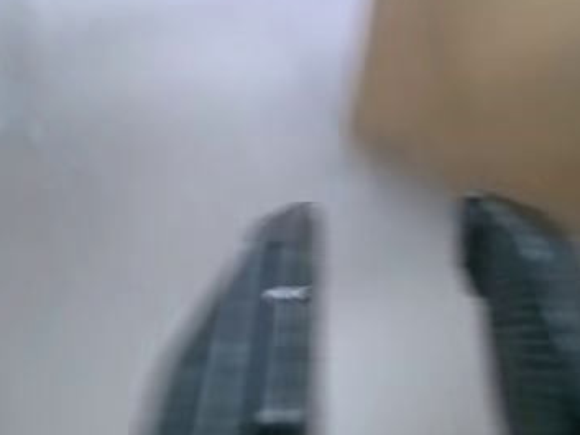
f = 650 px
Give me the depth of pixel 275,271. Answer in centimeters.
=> Approximately 7.7 centimeters.
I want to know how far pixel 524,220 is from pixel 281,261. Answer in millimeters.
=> About 31 millimeters, straight-line.
